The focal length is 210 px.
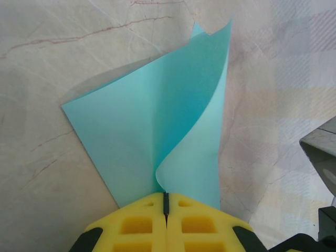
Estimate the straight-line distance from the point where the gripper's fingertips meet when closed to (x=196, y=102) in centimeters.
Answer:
5.2

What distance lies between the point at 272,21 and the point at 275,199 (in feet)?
0.546

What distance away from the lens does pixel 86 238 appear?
0.056m

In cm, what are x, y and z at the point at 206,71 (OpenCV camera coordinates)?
(2.2, -3.0, 11.0)

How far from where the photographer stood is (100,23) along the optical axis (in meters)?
0.070

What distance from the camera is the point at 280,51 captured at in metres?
0.184

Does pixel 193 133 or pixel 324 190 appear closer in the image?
pixel 193 133

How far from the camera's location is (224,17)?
0.394 feet

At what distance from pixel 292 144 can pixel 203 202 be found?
0.168m

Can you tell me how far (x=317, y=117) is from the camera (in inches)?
12.11

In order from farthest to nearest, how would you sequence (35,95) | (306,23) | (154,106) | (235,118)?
(306,23) → (235,118) → (154,106) → (35,95)

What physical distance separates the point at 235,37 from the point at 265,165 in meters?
0.113

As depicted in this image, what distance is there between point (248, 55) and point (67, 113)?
127mm

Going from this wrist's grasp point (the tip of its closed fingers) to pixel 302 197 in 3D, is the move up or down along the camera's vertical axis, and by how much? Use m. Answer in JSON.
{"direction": "down", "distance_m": 0.062}

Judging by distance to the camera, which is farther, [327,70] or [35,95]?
[327,70]

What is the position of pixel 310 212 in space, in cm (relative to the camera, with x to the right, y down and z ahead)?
(22.8, 13.5, 32.0)

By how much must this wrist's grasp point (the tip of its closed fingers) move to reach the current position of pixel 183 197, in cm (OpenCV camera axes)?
(0.6, -0.7, -1.0)

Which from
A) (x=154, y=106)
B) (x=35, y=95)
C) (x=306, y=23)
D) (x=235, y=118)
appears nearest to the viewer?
(x=35, y=95)

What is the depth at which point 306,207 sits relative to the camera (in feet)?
0.995

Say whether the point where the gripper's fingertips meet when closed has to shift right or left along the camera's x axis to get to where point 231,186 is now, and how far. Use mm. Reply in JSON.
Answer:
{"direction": "right", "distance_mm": 44}

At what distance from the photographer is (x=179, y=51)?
9.6 centimetres

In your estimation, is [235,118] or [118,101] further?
[235,118]

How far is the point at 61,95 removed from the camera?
6.3 centimetres

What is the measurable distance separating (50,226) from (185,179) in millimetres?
61

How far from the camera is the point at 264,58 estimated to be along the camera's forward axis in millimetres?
163

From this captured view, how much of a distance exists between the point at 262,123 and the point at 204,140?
0.263 ft

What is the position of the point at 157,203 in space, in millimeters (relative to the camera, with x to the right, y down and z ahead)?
(-3, 29, 78)
